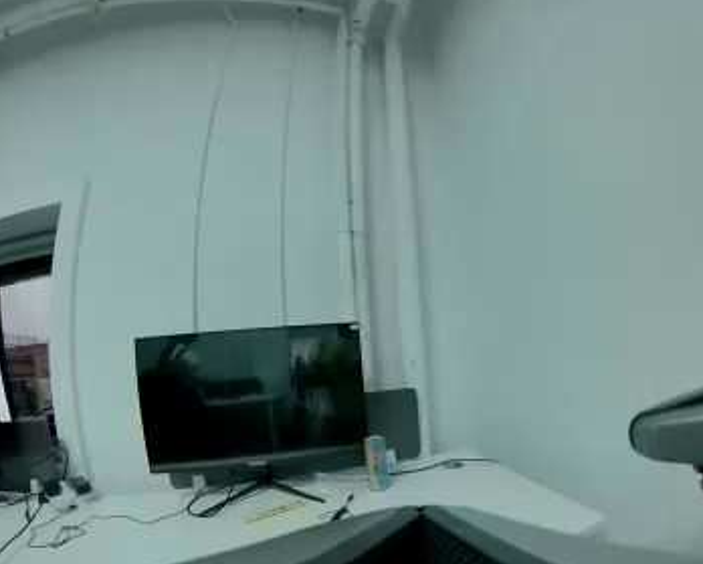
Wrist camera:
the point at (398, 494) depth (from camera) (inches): 25.4
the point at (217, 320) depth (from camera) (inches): 39.5
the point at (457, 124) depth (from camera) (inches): 46.3
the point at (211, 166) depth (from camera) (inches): 44.1
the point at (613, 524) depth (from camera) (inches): 14.9
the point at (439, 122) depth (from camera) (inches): 51.7
